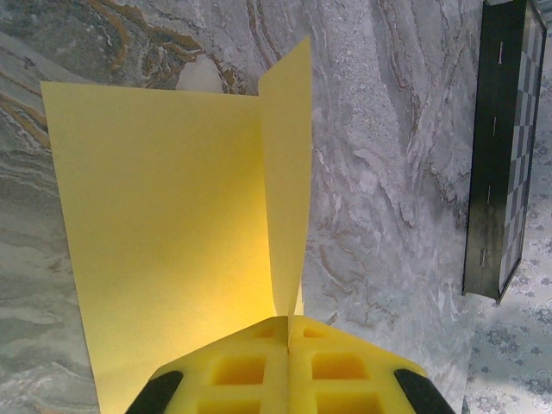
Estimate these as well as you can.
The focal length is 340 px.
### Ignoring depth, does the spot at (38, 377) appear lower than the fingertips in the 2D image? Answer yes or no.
yes

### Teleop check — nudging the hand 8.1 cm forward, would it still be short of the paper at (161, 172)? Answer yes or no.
no

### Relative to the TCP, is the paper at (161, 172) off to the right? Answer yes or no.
no

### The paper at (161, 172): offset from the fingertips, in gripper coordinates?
left: 4.0 cm, then up: 3.5 cm, then forward: 3.5 cm

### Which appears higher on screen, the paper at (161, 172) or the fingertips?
the paper at (161, 172)

